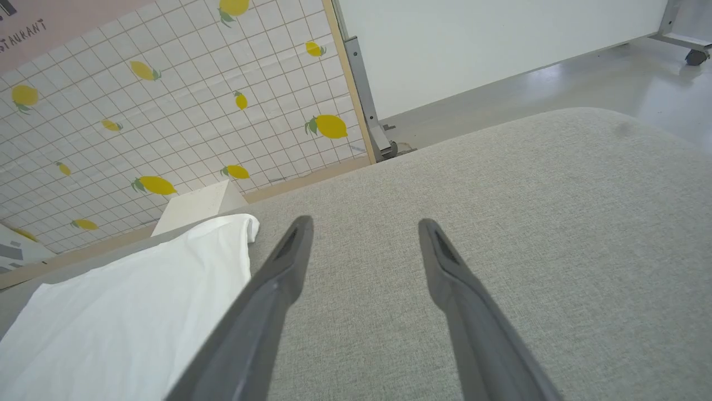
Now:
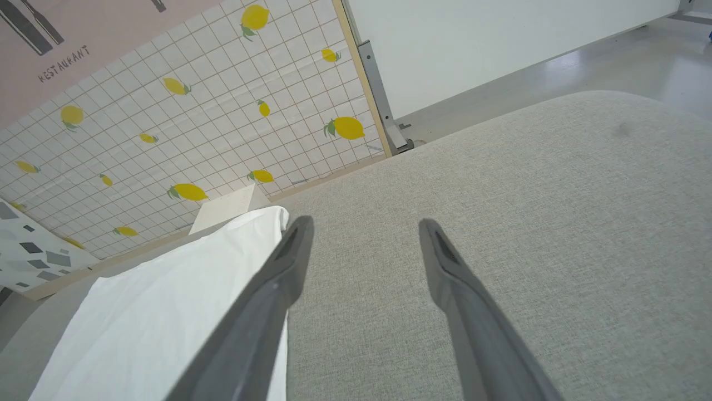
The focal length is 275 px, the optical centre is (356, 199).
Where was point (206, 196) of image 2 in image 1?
[174, 190]
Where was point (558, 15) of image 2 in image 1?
[545, 27]
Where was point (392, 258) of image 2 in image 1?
[372, 284]
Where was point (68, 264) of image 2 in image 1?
[19, 257]
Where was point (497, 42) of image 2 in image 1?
[485, 49]
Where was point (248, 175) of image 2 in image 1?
[221, 170]
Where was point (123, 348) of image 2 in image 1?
[62, 372]
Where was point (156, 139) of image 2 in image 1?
[120, 127]
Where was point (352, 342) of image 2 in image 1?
[323, 385]
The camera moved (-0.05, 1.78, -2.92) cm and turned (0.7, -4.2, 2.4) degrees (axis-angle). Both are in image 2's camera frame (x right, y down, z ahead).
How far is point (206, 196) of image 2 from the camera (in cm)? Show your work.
In image 1: (174, 190)
Lens distortion: small
Corrected for the turn = (174, 190) rotated by (-0.7, 4.2, -2.4) degrees = (202, 201)
Disparity in y = 201 − 196 = 5 px, too small to triangulate
Depth ≈ 97.2 cm
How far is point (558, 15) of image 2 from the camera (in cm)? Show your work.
In image 1: (545, 27)
Lens distortion: too large to triangulate
Depth ≈ 87.8 cm
